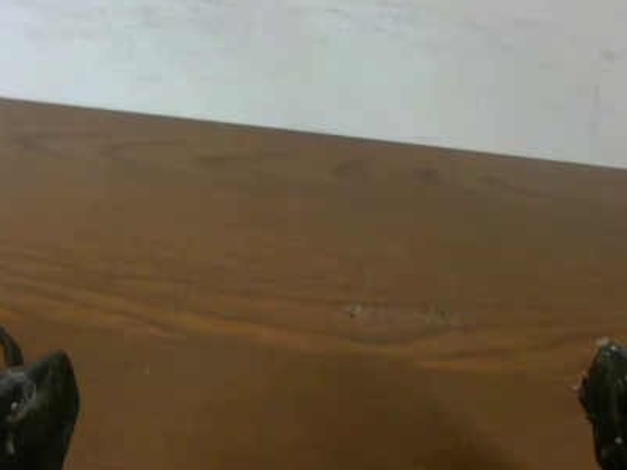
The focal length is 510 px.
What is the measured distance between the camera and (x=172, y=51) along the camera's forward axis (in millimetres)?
572

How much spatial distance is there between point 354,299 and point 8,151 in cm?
38.1

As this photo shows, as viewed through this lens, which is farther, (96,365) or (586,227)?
(586,227)

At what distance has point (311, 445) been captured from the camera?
0.272 metres

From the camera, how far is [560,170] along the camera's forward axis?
1.948 feet

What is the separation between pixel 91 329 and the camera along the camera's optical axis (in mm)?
324

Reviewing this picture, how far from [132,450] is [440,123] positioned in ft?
1.578

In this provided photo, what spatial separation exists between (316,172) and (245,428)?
1.008 ft

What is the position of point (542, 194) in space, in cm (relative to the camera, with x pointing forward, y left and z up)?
(53.9, -24.5, 4.4)

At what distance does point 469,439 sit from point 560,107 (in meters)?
0.443

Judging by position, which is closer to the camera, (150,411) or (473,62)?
(150,411)

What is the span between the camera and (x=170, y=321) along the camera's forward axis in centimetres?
33.6

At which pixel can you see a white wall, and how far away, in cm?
(326,29), 54.9 cm

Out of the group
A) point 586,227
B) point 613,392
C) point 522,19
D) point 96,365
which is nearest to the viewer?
point 613,392

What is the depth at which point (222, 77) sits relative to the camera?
1.920ft

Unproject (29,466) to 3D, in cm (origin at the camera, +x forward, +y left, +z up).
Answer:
(8.9, 4.9, -4.0)

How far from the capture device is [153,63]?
581 mm

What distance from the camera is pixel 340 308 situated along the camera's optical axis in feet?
1.184
